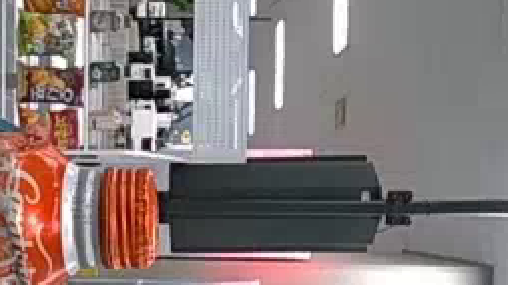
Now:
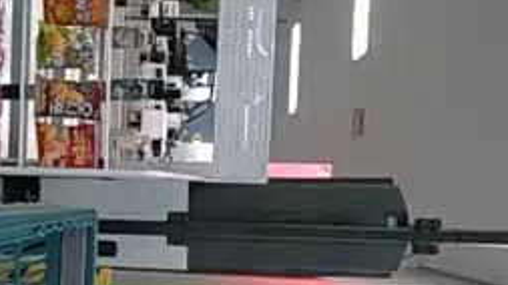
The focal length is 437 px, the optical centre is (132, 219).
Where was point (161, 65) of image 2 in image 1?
[149, 65]
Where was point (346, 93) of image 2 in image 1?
[328, 86]
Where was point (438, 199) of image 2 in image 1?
[418, 184]
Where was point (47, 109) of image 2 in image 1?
[29, 95]
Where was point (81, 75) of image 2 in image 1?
[62, 62]
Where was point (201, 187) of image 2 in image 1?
[182, 167]
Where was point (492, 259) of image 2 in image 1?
[469, 238]
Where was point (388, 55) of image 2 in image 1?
[367, 47]
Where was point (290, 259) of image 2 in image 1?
[269, 235]
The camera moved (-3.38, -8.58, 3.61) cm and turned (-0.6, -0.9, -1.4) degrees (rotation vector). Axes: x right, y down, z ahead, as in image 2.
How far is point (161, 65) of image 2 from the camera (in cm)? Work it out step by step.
Match in image 1: (149, 65)
Lens distortion: small
Corrected for the turn = (149, 65) rotated by (0.6, 0.9, 1.4) degrees = (160, 60)
Parallax in y = 60 - 65 = -5 px, too small to triangulate
Depth ≈ 642.2 cm
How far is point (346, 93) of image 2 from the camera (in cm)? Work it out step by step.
Match in image 1: (328, 86)
Lens distortion: small
Corrected for the turn = (328, 86) rotated by (0.6, 0.9, 1.4) degrees = (340, 85)
Parallax in y = 85 - 93 = -8 px, too small to triangulate
Depth ≈ 411.0 cm
